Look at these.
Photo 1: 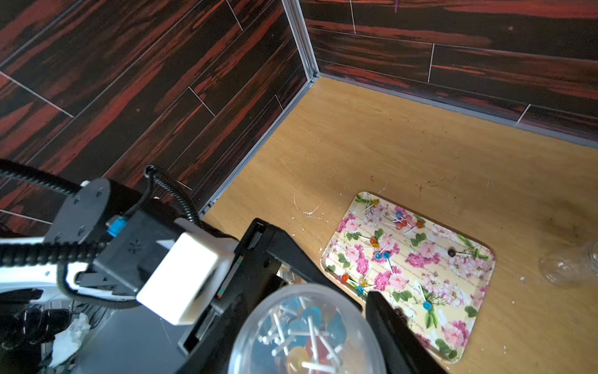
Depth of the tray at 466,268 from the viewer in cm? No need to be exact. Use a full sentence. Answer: Judging by eye, the tray at 466,268 is 41 cm from the camera.
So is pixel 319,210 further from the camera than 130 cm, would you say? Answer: No.
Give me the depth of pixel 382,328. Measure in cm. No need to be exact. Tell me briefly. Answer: Pixel 382,328 lies at roughly 8 cm from the camera.
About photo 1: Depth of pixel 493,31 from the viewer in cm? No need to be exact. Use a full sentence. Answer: Seen from the camera, pixel 493,31 lies at a depth of 41 cm.
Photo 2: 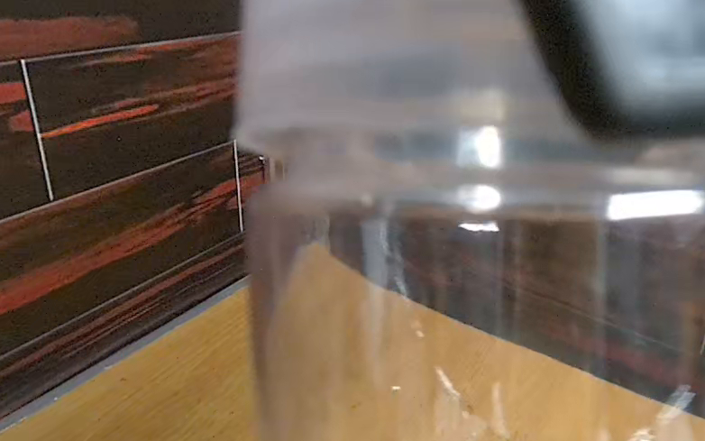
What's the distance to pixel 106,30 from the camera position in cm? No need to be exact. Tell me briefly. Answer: In camera coordinates, pixel 106,30 has a depth of 63 cm.
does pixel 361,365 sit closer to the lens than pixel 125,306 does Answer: Yes.
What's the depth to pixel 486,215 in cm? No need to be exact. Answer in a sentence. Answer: The distance between the camera and pixel 486,215 comes out to 6 cm.
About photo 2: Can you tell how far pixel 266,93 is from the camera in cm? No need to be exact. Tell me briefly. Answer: Looking through the camera, pixel 266,93 is about 7 cm away.
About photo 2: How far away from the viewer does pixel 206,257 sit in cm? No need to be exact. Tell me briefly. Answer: The image puts pixel 206,257 at a depth of 78 cm.
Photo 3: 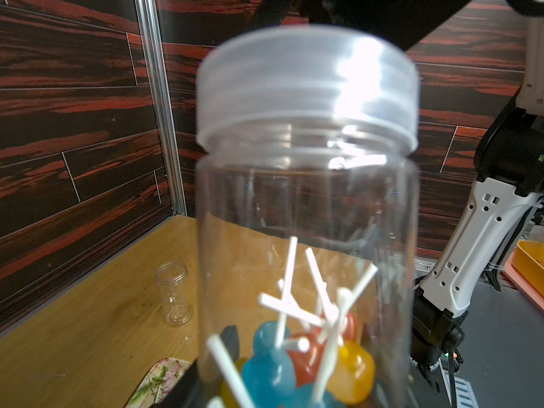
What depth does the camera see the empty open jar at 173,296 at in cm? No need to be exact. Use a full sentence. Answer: Relative to the camera, the empty open jar at 173,296 sits at a depth of 44 cm.
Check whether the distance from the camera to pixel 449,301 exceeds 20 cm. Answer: Yes.
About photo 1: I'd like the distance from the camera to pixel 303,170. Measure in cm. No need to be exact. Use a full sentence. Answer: The estimated depth of pixel 303,170 from the camera is 65 cm.
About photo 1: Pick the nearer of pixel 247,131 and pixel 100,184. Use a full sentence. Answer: Of pixel 100,184 and pixel 247,131, the one nearer the lens is pixel 100,184.
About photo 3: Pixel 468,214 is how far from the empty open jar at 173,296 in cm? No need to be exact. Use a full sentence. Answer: Measured point to point, the empty open jar at 173,296 and pixel 468,214 are 49 cm apart.
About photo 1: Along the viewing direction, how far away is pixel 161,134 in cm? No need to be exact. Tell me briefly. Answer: Pixel 161,134 appears at a camera distance of 59 cm.
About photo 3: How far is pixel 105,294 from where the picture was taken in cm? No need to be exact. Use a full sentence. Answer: From where the picture was taken, pixel 105,294 is about 54 cm away.
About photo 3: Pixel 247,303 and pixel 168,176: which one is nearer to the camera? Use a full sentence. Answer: From the camera's viewpoint, the closer of pixel 247,303 and pixel 168,176 is pixel 247,303.
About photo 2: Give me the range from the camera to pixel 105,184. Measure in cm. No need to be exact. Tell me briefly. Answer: Pixel 105,184 sits 65 cm from the camera.
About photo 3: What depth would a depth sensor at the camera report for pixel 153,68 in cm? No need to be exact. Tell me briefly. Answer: The range from the camera to pixel 153,68 is 70 cm.
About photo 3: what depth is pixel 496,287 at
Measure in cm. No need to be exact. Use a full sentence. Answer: The estimated depth of pixel 496,287 from the camera is 54 cm.
